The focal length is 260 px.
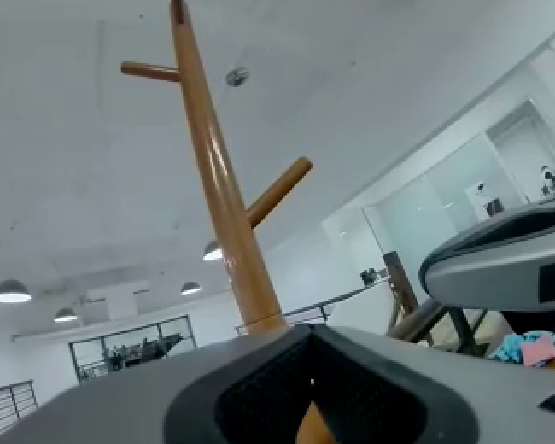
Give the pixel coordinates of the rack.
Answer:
(210, 161)

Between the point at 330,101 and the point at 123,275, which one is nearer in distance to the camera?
the point at 330,101

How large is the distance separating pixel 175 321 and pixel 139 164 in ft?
16.722

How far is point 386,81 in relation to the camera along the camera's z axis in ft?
8.144

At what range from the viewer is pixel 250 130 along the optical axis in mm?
3419

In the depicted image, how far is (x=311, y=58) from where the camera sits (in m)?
2.610

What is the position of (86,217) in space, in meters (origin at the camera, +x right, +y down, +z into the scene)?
(-3.089, -0.017, 3.749)

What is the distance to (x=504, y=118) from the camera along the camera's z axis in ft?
9.606

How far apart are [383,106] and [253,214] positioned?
296.3cm

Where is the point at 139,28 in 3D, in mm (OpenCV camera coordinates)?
(-1224, -1600, 1735)

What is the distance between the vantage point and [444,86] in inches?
79.96

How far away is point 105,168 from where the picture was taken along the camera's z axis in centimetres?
307.2

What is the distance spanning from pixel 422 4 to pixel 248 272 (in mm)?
3273

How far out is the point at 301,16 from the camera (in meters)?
2.082

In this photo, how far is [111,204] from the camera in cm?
373.1

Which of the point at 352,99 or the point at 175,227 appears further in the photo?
the point at 175,227

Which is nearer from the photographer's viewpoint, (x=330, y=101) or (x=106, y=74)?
(x=106, y=74)

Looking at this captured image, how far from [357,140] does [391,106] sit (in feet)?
1.941
